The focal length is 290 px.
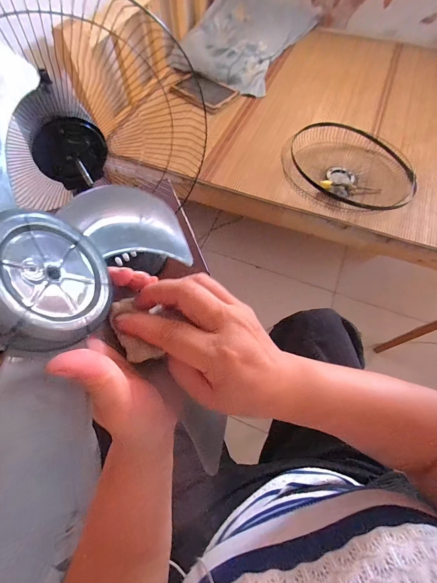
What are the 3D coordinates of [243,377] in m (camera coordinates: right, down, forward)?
(0.017, 0.059, 0.198)

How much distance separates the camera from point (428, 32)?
48.29 inches

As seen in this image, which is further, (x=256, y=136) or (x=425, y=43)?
(x=425, y=43)

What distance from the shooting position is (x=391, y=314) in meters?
1.150

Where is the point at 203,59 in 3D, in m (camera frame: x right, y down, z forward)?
(-0.059, -0.928, 1.168)

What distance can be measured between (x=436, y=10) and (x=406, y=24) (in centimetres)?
10.7

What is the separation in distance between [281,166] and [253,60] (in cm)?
62.9

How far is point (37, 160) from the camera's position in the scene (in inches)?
16.66

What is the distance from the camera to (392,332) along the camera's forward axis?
119.6 centimetres

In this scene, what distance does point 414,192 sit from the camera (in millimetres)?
870

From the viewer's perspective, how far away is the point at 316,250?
1166 mm

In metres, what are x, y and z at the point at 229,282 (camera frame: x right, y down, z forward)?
(0.050, -0.041, 1.320)

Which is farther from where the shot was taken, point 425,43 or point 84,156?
point 425,43

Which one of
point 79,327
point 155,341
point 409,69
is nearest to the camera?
point 79,327

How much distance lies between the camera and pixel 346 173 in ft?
3.081

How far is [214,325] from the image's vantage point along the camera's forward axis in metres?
0.198

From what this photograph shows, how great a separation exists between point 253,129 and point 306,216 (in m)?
0.413

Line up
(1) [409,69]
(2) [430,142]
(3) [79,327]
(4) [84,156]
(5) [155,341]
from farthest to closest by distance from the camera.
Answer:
(1) [409,69], (2) [430,142], (4) [84,156], (5) [155,341], (3) [79,327]

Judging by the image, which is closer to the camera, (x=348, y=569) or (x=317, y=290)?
(x=348, y=569)

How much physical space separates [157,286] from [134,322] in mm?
30

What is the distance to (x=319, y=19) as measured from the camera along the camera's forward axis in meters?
1.342

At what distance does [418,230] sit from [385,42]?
3.453ft

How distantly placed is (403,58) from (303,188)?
3.080 ft
